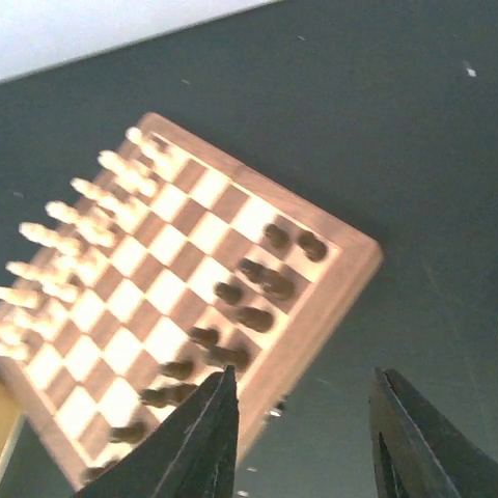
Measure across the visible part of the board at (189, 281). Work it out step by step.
Actual size: about 28.9 cm
Endpoints: (58, 465), (264, 177)
Apparent size = sqrt((264 - 58)^2 + (465 - 177)^2) = 354 px
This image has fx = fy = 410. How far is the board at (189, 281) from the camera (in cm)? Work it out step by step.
Distance = focal length * actual size / apparent size = 410 * 28.9 / 354 = 33.5 cm
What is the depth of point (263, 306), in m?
0.31
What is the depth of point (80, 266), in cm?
38.0
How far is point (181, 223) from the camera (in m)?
0.36
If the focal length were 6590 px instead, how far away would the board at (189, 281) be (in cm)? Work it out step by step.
Distance = focal length * actual size / apparent size = 6590 * 28.9 / 354 = 538.0 cm
